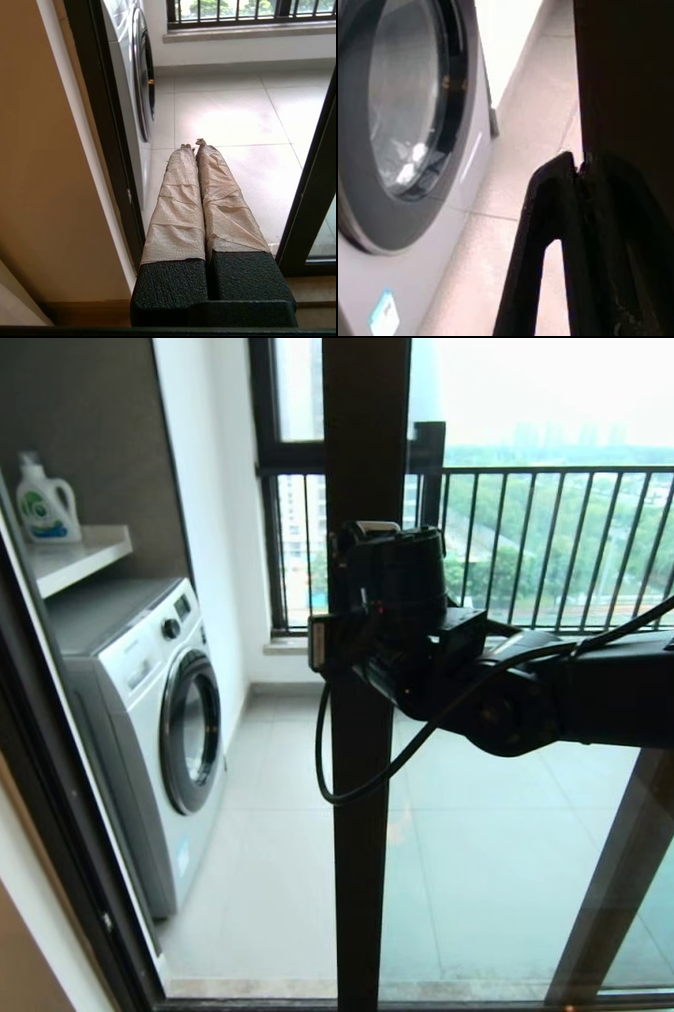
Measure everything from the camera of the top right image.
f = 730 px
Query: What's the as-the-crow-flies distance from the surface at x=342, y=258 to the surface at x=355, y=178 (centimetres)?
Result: Roughly 11.7 cm.
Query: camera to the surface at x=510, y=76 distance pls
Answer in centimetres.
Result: Roughly 169.9 cm.
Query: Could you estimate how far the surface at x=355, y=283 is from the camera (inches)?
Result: Roughly 40.7 in.
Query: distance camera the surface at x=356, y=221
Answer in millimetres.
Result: Roughly 973 mm.
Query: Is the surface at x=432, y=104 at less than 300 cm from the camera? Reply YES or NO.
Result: YES.
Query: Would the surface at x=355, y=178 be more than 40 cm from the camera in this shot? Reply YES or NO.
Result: YES.
